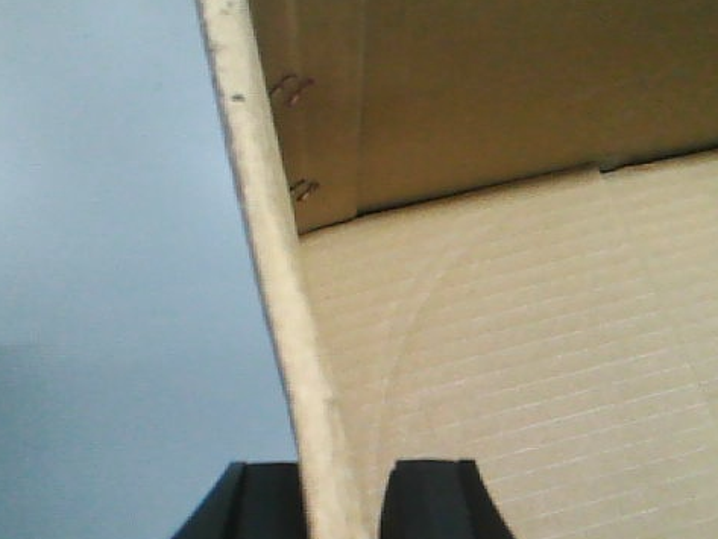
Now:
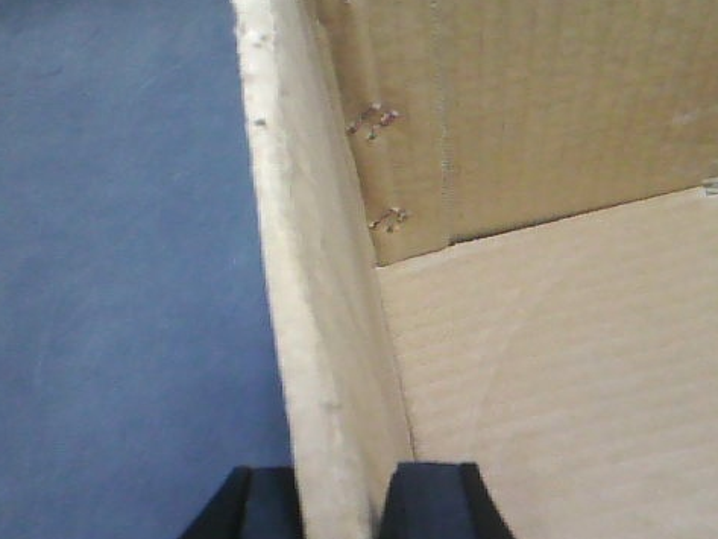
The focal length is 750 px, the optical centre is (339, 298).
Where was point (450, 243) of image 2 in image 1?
[358, 214]
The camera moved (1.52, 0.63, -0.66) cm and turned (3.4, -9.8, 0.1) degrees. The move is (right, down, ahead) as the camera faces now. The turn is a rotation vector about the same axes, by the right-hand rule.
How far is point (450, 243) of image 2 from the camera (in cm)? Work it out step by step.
Same point in image 1: (358, 214)
Lens distortion: small
Without the rotation = (358, 214) rotated by (-3.4, 9.8, -0.1) degrees = (488, 258)
Parallax in x = 488 - 450 = 38 px
Pixels from centre = 488 - 339 = 149 px
Depth = (focal length * move right - pixels from centre * move ahead) / parallax = (750 * 1.52 - 149 * (-0.66)) / 38 = (1140 - (-98.34)) / 38 = 1238.34 / 38 = 32.6 cm
